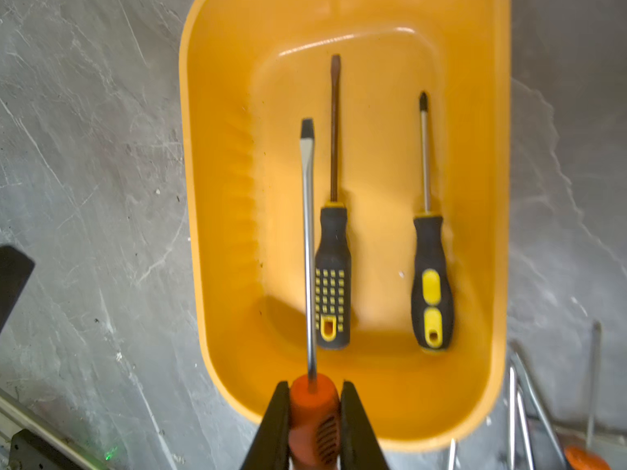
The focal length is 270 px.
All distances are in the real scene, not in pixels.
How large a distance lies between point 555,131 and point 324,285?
0.545ft

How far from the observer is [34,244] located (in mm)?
277

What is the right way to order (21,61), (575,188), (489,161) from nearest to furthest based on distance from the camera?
(489,161)
(575,188)
(21,61)

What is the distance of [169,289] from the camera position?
0.795ft

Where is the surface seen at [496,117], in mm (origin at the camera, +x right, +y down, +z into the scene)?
(78, -47, 121)

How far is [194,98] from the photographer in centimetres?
16.2

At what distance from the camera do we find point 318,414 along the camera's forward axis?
0.257ft

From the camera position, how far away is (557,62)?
169 millimetres

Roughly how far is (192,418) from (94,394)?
119mm

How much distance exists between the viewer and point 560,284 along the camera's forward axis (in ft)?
0.582

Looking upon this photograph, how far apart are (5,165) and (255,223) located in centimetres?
29.0

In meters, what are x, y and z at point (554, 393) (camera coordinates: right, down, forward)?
(0.156, 0.096, 0.182)

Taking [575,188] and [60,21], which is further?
[60,21]

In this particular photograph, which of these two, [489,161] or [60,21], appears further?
[60,21]

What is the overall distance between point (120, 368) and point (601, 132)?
1.360ft

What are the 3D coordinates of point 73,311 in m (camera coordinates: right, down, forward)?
(-0.248, 0.073, 0.271)

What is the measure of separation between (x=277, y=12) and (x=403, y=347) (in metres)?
0.234

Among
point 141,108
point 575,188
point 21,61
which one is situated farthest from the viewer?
point 21,61

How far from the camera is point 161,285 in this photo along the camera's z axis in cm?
24.4

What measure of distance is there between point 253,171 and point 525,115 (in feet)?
0.600

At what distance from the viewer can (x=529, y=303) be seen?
182mm

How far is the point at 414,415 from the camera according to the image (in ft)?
0.508

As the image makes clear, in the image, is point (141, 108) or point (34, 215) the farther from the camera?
point (34, 215)
